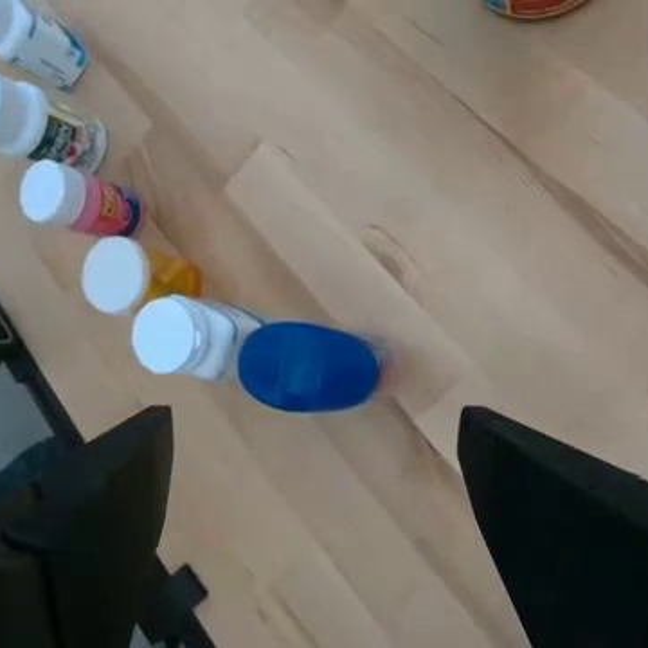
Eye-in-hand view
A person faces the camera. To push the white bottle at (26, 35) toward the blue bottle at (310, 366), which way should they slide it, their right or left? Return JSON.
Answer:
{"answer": "left"}
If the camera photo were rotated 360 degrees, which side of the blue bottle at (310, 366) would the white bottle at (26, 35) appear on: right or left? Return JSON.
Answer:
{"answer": "left"}
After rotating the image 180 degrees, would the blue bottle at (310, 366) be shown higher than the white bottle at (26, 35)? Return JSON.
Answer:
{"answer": "yes"}
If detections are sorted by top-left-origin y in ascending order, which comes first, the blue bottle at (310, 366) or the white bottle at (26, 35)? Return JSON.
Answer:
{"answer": "the white bottle"}
